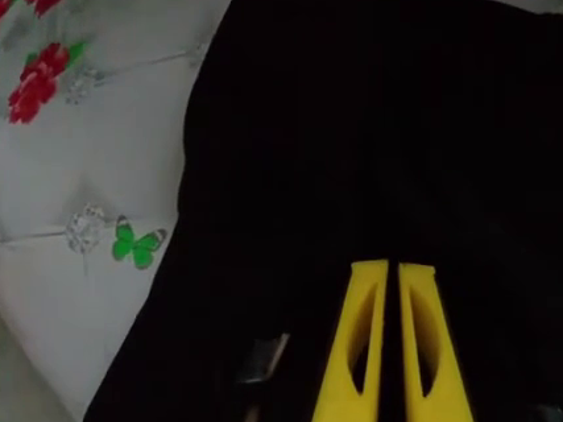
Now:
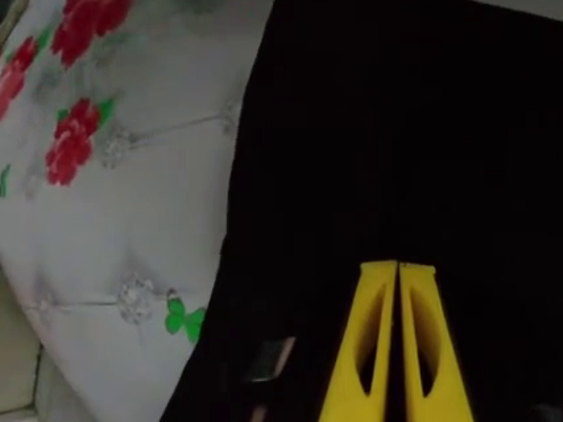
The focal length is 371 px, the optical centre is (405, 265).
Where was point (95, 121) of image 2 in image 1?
[64, 62]
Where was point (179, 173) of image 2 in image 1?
[142, 106]
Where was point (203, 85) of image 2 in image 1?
[174, 27]
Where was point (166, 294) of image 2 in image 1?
[116, 221]
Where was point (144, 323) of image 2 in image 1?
[91, 252]
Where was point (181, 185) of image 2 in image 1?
[142, 116]
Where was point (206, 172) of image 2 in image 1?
[168, 104]
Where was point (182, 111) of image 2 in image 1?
[151, 50]
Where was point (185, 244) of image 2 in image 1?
[140, 171]
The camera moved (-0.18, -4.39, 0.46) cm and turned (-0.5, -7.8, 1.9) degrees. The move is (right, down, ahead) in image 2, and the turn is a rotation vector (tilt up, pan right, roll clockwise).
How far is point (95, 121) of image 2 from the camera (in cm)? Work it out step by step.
In image 1: (64, 62)
Lens distortion: too large to triangulate
Depth ≈ 24.5 cm
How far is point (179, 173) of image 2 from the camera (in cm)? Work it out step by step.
In image 1: (142, 106)
Lens distortion: too large to triangulate
Depth ≈ 22.5 cm
